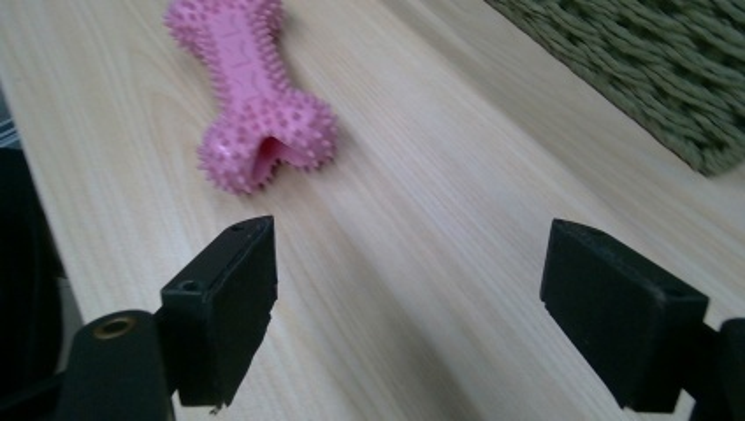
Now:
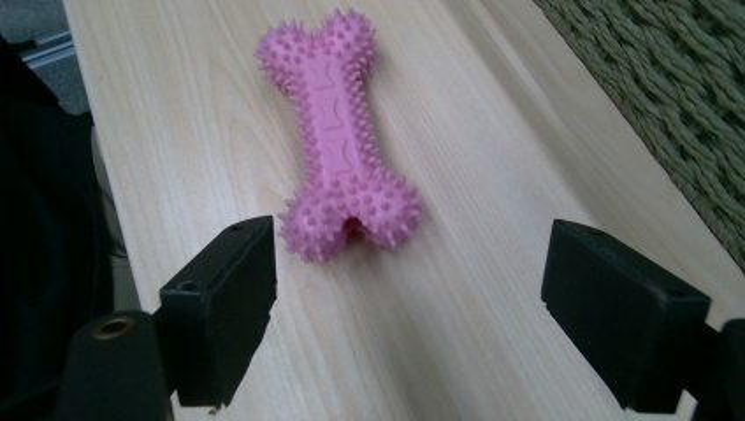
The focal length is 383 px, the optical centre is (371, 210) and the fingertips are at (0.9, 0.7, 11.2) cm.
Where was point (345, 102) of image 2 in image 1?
[251, 42]
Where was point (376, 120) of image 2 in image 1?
[291, 69]
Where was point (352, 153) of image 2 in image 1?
[261, 81]
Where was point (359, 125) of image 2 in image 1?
[266, 59]
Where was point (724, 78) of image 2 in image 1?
out of view
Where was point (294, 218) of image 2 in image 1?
[209, 143]
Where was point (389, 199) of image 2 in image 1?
[299, 110]
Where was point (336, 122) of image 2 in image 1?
[244, 59]
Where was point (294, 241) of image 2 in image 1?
[211, 166]
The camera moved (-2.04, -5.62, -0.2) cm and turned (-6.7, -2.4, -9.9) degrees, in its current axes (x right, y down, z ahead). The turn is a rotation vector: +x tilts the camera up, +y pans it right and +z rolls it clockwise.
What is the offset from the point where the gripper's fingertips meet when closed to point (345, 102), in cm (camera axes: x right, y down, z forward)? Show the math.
Same point in image 1: (251, 42)
Lens distortion: small
With the camera's turn undone = (251, 42) rotated by (6.7, 2.4, 9.9) degrees = (297, -30)
Disparity in y = -30 − 102 = -132 px
Pixels from centre = -30 − 210 = -240 px
Depth = (focal length × move down − pixels from centre × move ahead) / disparity = (383 × (-5.62) − (-240) × (-0.2)) / (-132) = (-2152.46 − 48) / (-132) = -2200.46 / (-132) = 16.7 cm
Right of the camera = (x − centre x) × depth / focal length = (345 − 371) × 16.7 / 383 = -1.1 cm
Down from the camera = (y − centre y) × depth / focal length = (102 − 210) × 16.7 / 383 = -4.7 cm
Offset = (right, down, depth) − fingertips = (-1.1, -4.7, 16.7) − (0.9, 0.7, 11.2) = (-2.0, -5.4, 5.5) cm
Between the fingers? no
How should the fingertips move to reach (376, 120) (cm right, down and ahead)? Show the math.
Same point in image 1: (291, 69)
Lens distortion: small
With the camera's turn undone = (291, 69) rotated by (6.7, 2.4, 9.9) degrees = (334, 6)
Disparity in y = 6 − 120 = -114 px
Pixels from centre = 6 − 210 = -204 px
Depth = (focal length × move down − pixels from centre × move ahead) / disparity = (383 × (-5.62) − (-204) × (-0.2)) / (-114) = (-2152.46 − 40.8) / (-114) = -2193.26 / (-114) = 19.2 cm
Right of the camera = (x − centre x) × depth / focal length = (376 − 371) × 19.2 / 383 = 0.3 cm
Down from the camera = (y − centre y) × depth / focal length = (120 − 210) × 19.2 / 383 = -4.5 cm
Offset = (right, down, depth) − fingertips = (0.3, -4.5, 19.2) − (0.9, 0.7, 11.2) = (-0.6, -5.2, 8.0) cm
Between the fingers? no
